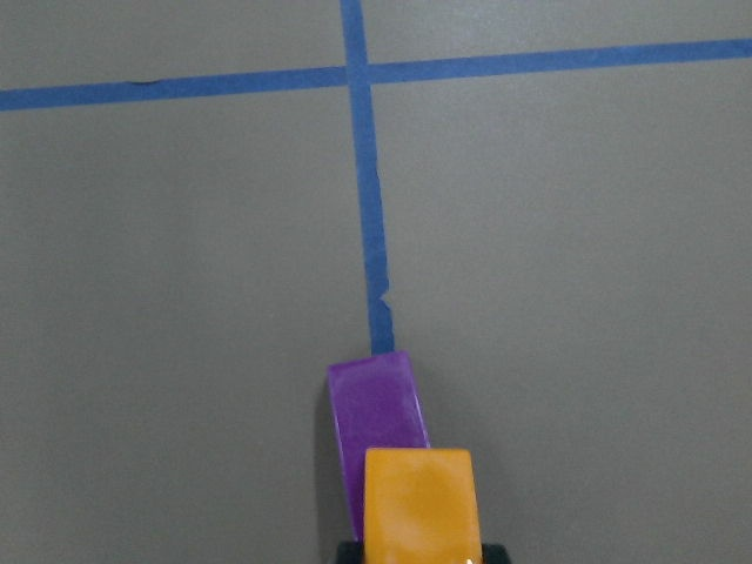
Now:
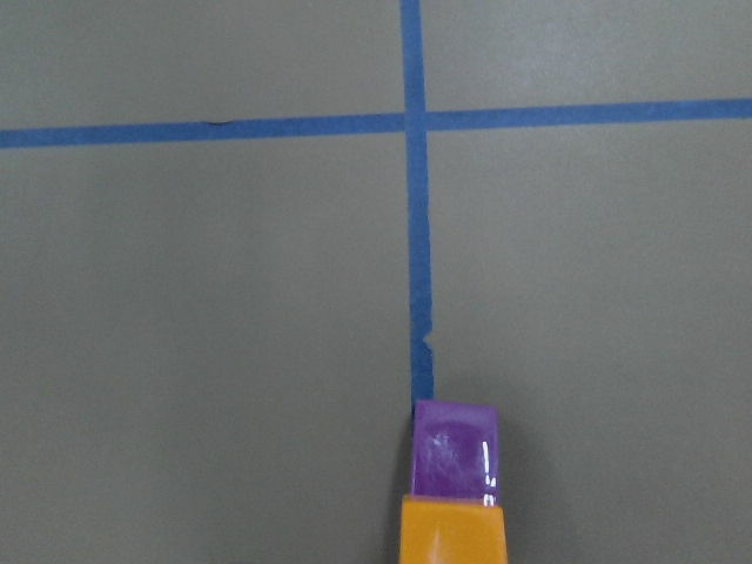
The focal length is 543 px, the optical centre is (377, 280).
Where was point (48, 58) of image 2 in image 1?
out of view
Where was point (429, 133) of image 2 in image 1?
[373, 86]
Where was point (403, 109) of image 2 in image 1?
[345, 62]
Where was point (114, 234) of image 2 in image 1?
[35, 207]
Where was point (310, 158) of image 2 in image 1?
[249, 116]
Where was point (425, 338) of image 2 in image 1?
[383, 297]
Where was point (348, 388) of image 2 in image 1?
[304, 355]
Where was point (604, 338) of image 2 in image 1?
[562, 286]
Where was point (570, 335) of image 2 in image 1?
[528, 284]
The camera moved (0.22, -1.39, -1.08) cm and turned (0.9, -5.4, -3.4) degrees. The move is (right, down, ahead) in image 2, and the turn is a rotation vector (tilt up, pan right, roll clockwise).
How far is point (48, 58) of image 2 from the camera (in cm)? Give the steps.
In image 1: out of view, so can't triangulate
Estimated depth: about 28.1 cm
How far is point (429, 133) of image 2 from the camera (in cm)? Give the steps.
In image 1: (373, 86)
Lens distortion: small
Without the rotation = (373, 86) rotated by (-0.9, 5.4, 3.4) degrees = (435, 96)
Disparity in y = 96 - 133 = -37 px
Pixels from centre = 96 - 280 = -184 px
Depth = (focal length * move down - pixels from centre * move ahead) / disparity = (543 * (-1.39) - (-184) * (-1.08)) / (-37) = (-754.77 - 198.72) / (-37) = -953.49 / (-37) = 25.8 cm
